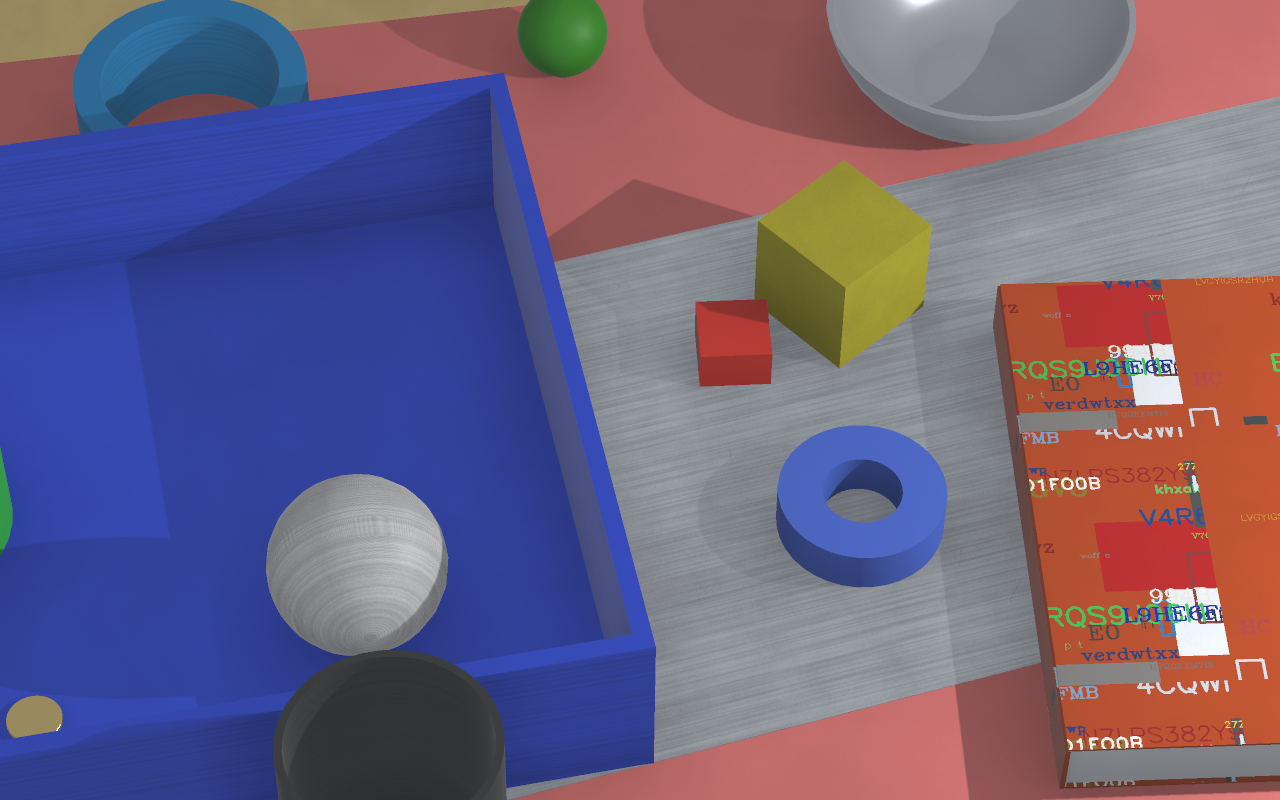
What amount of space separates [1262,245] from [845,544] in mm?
257

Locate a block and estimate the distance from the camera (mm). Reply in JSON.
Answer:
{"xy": [733, 342], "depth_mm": 1489}

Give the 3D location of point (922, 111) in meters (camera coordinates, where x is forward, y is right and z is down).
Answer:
(1.538, 0.120, -0.122)

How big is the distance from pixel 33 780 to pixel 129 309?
0.278m

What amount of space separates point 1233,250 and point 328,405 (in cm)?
39.1

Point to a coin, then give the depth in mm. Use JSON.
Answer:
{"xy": [34, 716], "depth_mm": 1385}

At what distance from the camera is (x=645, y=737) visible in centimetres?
136.5

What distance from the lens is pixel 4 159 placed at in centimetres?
147.6

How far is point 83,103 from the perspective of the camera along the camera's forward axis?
1.533m

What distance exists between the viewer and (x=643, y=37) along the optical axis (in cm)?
162.9

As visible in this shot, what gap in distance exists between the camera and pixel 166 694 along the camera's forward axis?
1394 mm

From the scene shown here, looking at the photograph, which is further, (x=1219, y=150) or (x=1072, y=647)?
(x=1219, y=150)

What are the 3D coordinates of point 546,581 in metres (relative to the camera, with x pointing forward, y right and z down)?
(1.430, -0.037, 0.071)

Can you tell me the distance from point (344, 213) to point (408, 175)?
3.3 cm

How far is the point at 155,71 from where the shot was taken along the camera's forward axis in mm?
1586

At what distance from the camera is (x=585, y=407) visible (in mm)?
1394

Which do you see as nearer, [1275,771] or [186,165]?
[1275,771]

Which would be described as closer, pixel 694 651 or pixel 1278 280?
pixel 694 651

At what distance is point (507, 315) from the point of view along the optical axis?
4.983ft
